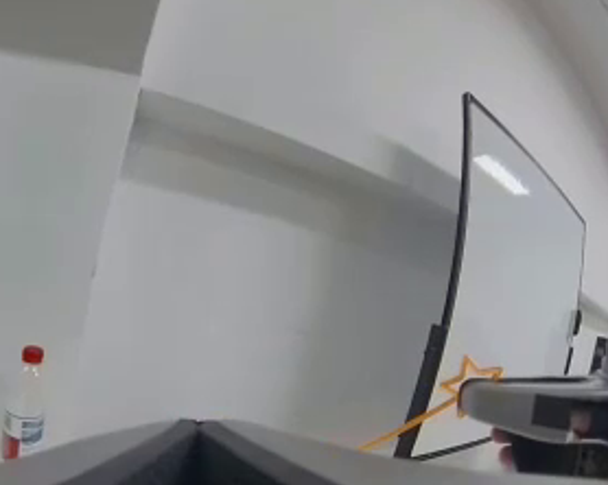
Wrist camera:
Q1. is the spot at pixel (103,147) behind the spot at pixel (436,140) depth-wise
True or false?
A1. false

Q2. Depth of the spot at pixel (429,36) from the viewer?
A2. 106.1 centimeters

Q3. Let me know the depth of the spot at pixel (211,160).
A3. 74.3 centimeters

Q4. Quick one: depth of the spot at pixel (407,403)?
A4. 119.1 centimeters

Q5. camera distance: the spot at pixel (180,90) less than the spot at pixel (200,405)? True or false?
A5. true

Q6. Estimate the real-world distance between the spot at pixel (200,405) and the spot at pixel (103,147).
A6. 62.8 centimeters

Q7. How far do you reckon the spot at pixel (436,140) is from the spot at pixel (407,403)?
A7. 87.8 centimeters

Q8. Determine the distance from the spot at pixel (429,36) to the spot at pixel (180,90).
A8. 91.7 centimeters

